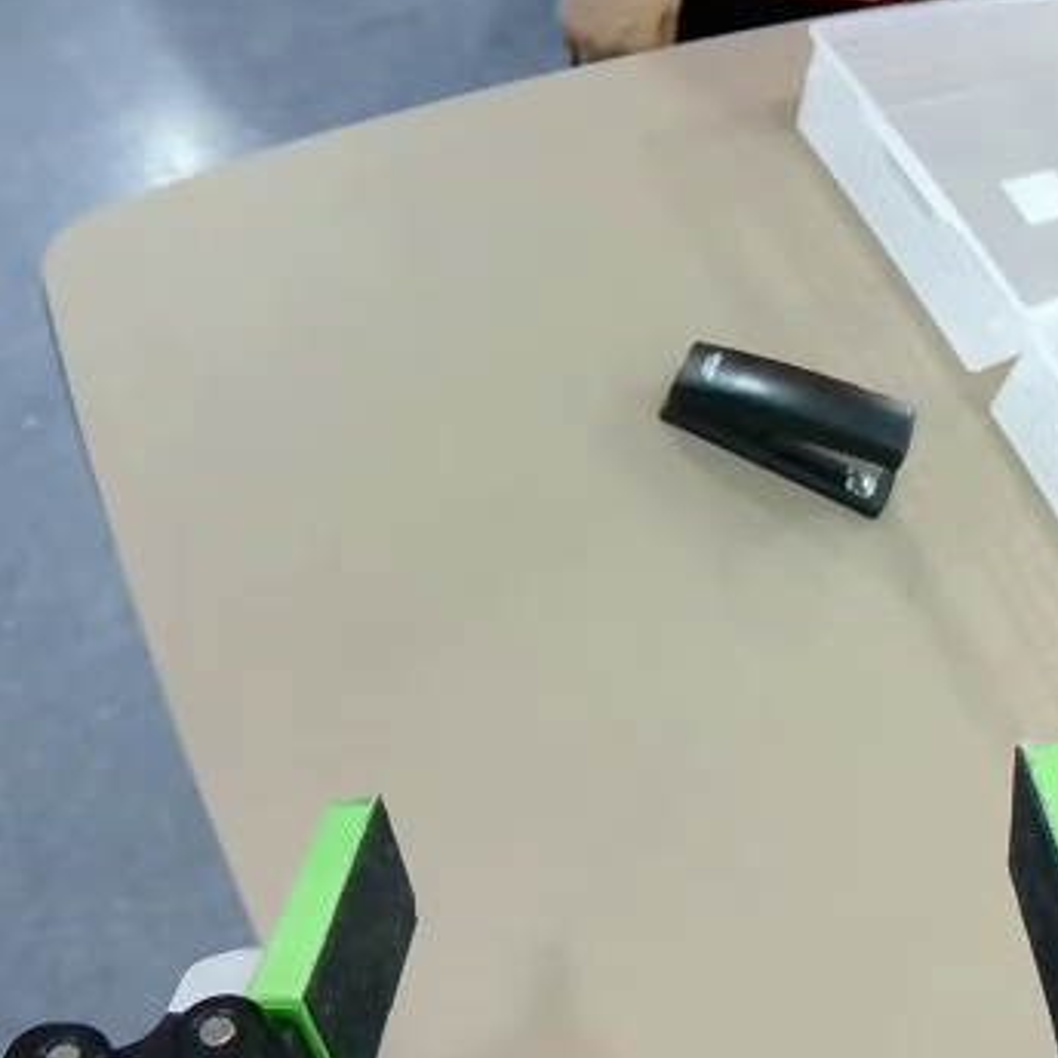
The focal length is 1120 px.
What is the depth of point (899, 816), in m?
0.47
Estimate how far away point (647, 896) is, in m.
0.45
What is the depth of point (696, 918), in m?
0.45
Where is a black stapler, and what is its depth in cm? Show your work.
Location: (828, 435)
Edge pixels: (681, 369), (900, 467)
Span in pixels = √((900 − 681)² + (467 − 369)²) = 240 px
True span ≈ 11.2 cm
Distance = focal length × true span ÷ span in pixels = 1120 × 11.2 ÷ 240 = 52.3 cm
